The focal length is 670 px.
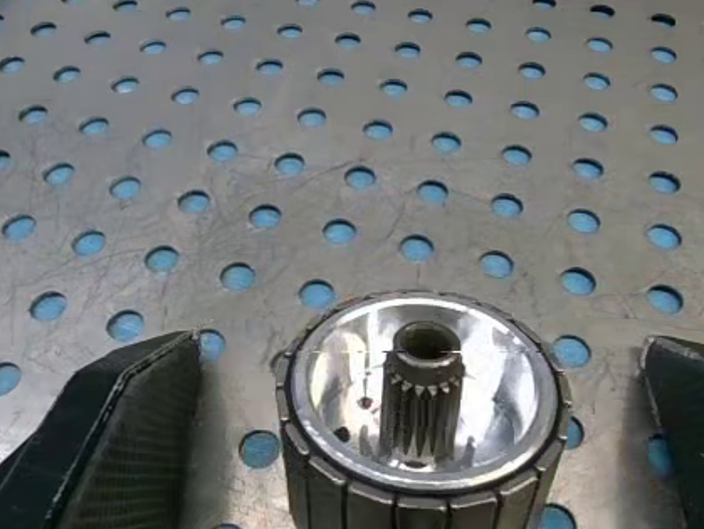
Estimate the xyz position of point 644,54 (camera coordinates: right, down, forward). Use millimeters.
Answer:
(72, -52, 164)

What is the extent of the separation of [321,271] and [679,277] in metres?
0.066

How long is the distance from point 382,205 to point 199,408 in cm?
5.3

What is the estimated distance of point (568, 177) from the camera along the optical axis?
136 mm

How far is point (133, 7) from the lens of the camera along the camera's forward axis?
0.175m

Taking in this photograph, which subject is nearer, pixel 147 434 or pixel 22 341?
pixel 147 434

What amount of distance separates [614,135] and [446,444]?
0.097m

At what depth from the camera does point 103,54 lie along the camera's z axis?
15.9cm

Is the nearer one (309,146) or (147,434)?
(147,434)

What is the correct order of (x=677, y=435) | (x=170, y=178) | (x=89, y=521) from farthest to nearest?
(x=170, y=178) → (x=677, y=435) → (x=89, y=521)

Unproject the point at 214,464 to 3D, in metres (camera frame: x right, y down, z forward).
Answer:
(-0.021, 0.031, 0.099)

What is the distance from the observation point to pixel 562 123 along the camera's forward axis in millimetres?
146

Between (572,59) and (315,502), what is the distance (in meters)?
0.129

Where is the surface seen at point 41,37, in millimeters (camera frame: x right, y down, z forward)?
(-78, -57, 163)

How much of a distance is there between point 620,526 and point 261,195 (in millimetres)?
86

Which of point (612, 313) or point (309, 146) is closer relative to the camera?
point (612, 313)

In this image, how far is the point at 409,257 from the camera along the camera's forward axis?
0.123m

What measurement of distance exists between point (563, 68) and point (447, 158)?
1.76 inches

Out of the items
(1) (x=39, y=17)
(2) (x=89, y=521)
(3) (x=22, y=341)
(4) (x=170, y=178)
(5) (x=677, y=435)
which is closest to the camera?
(2) (x=89, y=521)

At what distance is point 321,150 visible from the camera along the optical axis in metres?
0.140

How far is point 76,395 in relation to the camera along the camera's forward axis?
0.074 m

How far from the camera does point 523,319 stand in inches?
4.53

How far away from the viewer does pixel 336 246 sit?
124 mm
